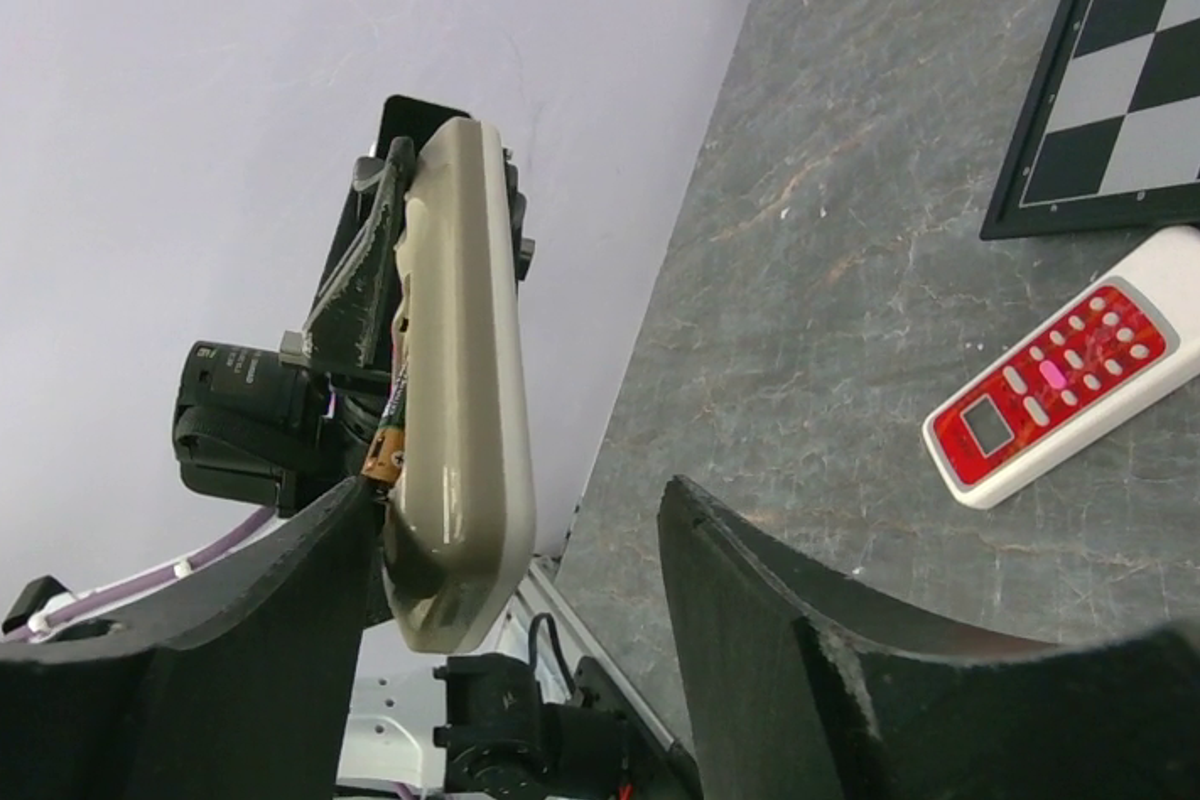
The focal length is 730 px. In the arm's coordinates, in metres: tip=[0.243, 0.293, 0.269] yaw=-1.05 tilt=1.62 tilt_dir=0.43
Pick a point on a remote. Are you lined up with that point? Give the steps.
Remote: pixel (1151, 324)
Going straight down, the gripper lands: right of the image
Gap right in the image ≈ 0.053 m (as if seen from straight overhead; perspective puts the point's pixel left of the landing spot)
Gap up in the image ≈ 0.124 m
Image right, in the arm's axes = (cos(yaw), sin(yaw)) = (cos(-1.05), sin(-1.05)) = (0.498, -0.867)
Image up, in the arm's axes = (-sin(yaw), cos(yaw)) = (0.867, 0.498)
Move = gap right * image right + gap up * image up = 0.053 * (0.498, -0.867) + 0.124 * (0.867, 0.498) = (0.134, 0.016) m
Goal = tip + move = (0.243, 0.293) + (0.134, 0.016) = (0.377, 0.309) m
Distance to move = sqrt(0.134^2 + 0.016^2) = 0.135 m
Lined up (within 0.02 m)? 0.135 >= 0.02, so no
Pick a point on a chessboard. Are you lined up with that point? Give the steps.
Chessboard: pixel (1126, 147)
Going straight down, the gripper lands: right of the image
Gap right in the image ≈ 0.090 m (as if seen from straight overhead; perspective puts the point's pixel left of the landing spot)
Gap up in the image ≈ 0.196 m
Image right, in the arm's axes = (cos(yaw), sin(yaw)) = (cos(-1.05), sin(-1.05)) = (0.498, -0.867)
Image up, in the arm's axes = (-sin(yaw), cos(yaw)) = (0.867, 0.498)
Move = gap right * image right + gap up * image up = 0.090 * (0.498, -0.867) + 0.196 * (0.867, 0.498) = (0.215, 0.020) m
Goal = tip + move = (0.243, 0.293) + (0.215, 0.020) = (0.458, 0.313) m
Distance to move = sqrt(0.215^2 + 0.020^2) = 0.216 m
Lined up (within 0.02 m)? 0.216 >= 0.02, so no
